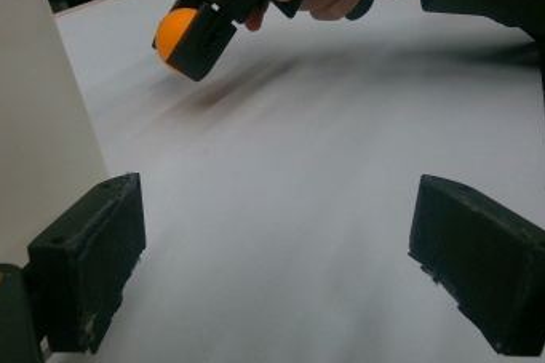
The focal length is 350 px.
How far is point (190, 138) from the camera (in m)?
0.23
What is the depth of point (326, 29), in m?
0.36
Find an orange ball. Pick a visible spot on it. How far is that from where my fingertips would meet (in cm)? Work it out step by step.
Where the fingertips would meet: pixel (277, 194), depth ≈ 11.4 cm
Orange ball: pixel (176, 23), depth ≈ 20.8 cm
Ahead = object depth − fingertip depth = 20.8 − 11.4 = 9.4 cm
Right of the fingertips ≈ -5.3 cm
Down from the fingertips ≈ -9.7 cm
Straight-line distance = √(ahead² + right² + down²) = √(9.4² + (-5.3)² + (-9.7)²) = 14.5 cm
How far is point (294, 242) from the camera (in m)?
0.16
